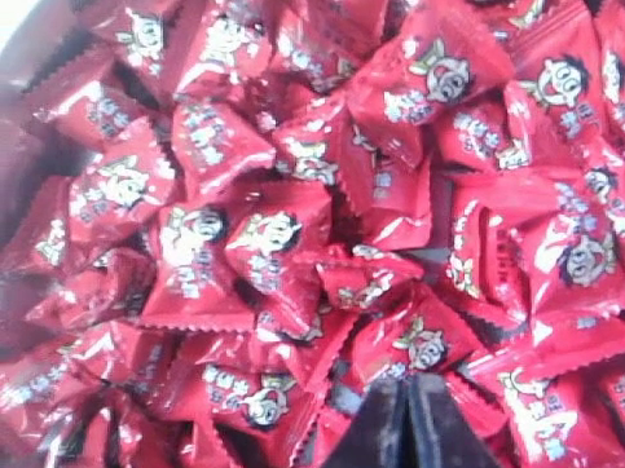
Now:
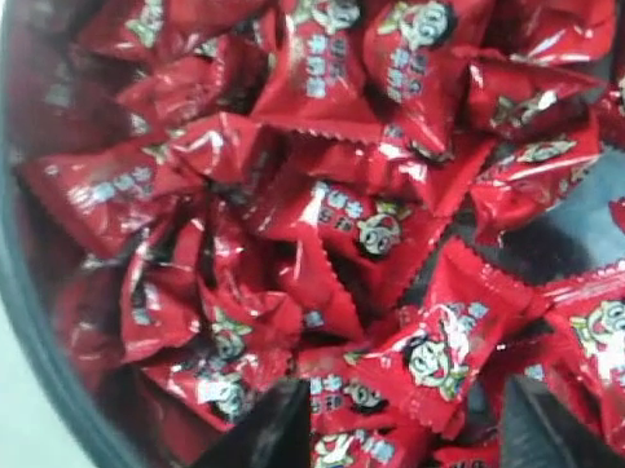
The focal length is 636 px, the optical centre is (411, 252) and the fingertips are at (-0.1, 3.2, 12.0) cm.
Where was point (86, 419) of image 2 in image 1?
out of view
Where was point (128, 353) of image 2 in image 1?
out of view
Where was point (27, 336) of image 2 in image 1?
out of view
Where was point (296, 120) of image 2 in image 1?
[180, 318]
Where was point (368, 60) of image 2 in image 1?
[233, 264]
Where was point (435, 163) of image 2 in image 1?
[304, 342]
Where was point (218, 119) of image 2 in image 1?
[109, 328]
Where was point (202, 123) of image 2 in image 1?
[96, 332]
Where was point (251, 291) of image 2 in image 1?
out of view
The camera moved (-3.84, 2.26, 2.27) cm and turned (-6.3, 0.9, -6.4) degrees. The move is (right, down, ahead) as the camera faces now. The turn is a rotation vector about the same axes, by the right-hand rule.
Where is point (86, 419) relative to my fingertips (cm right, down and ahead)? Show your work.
In image 1: out of view, so can't triangulate
Depth: about 15.0 cm
Right of the camera = (x - centre x) * depth / focal length = (86 - 411) * 15.0 / 636 = -7.7 cm
Down from the camera = (y - centre y) * depth / focal length = (419 - 252) * 15.0 / 636 = 3.9 cm
Offset = (right, down, depth) - fingertips = (-7.7, 3.9, 15.0) - (-0.1, 3.2, 12.0) = (-7.6, 0.7, 3.0) cm
Between the fingers? no
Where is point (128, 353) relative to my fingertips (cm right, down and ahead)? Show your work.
In image 1: out of view, so can't triangulate
Depth: about 15.3 cm
Right of the camera = (x - centre x) * depth / focal length = (128 - 411) * 15.3 / 636 = -6.8 cm
Down from the camera = (y - centre y) * depth / focal length = (353 - 252) * 15.3 / 636 = 2.4 cm
Offset = (right, down, depth) - fingertips = (-6.8, 2.4, 15.3) - (-0.1, 3.2, 12.0) = (-6.7, -0.8, 3.3) cm
Between the fingers? no
